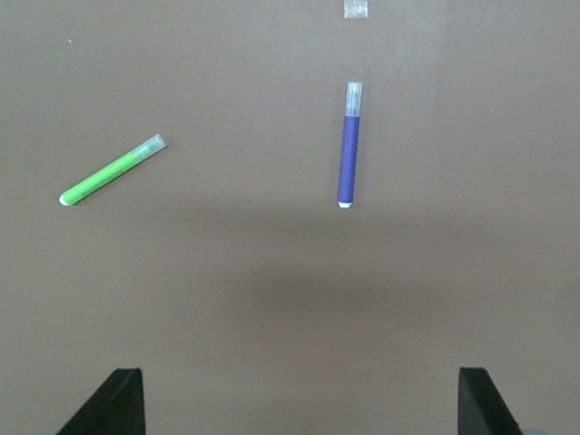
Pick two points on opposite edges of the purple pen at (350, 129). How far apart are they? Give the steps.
Physical span ≈ 13.2 cm
Edges: (344, 208), (355, 82)
Span in pixels = √((355 − 344)² + (208 − 82)²) = 126 px
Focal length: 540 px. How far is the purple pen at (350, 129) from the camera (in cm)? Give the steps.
Distance = focal length × physical span ÷ span in pixels = 540 × 13.2 ÷ 126 = 56.6 cm
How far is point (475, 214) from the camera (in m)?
0.573
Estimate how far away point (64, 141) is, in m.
0.579
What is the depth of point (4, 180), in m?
0.587
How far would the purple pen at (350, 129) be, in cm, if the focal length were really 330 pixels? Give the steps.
Distance = focal length × physical span ÷ span in pixels = 330 × 13.2 ÷ 126 = 34.6 cm
